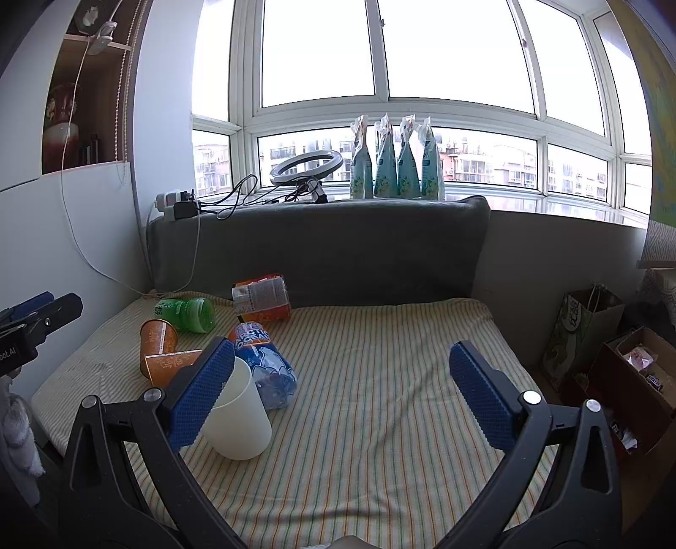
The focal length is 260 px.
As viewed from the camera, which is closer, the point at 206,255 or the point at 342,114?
the point at 206,255

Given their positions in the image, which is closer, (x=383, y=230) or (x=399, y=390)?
(x=399, y=390)

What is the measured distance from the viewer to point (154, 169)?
2.024ft

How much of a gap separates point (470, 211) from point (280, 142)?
109.5cm

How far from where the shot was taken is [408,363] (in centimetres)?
33.5

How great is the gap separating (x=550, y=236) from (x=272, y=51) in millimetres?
1497

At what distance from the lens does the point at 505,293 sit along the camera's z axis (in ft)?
1.661

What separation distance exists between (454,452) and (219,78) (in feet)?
5.097

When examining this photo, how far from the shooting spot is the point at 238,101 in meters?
1.089

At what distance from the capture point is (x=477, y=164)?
1131 millimetres

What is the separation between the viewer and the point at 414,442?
0.215 metres

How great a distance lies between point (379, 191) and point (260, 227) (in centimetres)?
31.9

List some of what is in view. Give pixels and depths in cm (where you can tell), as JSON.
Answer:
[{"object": "mat", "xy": [380, 380], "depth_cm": 31.2}, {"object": "box", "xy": [634, 363]}, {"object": "grey cushion", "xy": [321, 249], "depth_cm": 52.3}]

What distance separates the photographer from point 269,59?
1037 millimetres

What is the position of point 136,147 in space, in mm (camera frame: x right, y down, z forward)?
(-592, -351, 526)

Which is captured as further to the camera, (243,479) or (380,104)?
(380,104)

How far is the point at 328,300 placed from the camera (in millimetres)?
548

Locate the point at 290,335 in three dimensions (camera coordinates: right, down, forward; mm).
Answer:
(-83, 116, 426)
